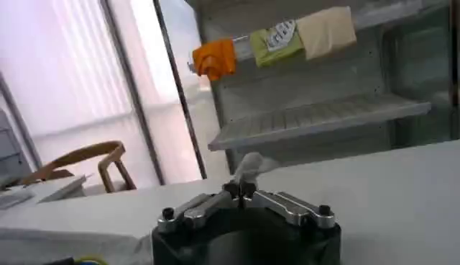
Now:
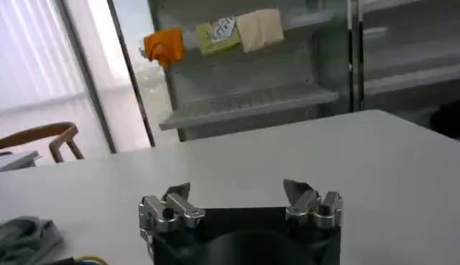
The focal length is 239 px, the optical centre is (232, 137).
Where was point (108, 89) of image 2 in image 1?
[154, 107]
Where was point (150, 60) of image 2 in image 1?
[199, 74]
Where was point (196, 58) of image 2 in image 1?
[249, 70]
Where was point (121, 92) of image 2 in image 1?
[166, 109]
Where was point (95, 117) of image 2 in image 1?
[142, 135]
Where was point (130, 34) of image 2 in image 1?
[176, 51]
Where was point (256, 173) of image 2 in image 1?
[401, 246]
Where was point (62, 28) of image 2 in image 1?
[112, 49]
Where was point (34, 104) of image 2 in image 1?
[86, 123]
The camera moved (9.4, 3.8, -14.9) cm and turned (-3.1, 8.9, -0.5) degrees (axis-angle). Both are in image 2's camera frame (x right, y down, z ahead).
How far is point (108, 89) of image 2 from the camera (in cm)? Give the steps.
Same point in image 1: (154, 107)
Lens distortion: small
With the camera's turn undone = (154, 107) rotated by (3.1, -8.9, 0.5) degrees = (110, 90)
Parallax in x = 110 − 108 = 2 px, too small to triangulate
Estimated depth ≈ 182.0 cm
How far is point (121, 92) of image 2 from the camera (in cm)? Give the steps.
Same point in image 1: (166, 109)
Lens distortion: small
With the camera's turn undone = (166, 109) rotated by (3.1, -8.9, 0.5) degrees = (123, 93)
Parallax in x = 123 − 121 = 2 px, too small to triangulate
Estimated depth ≈ 181.7 cm
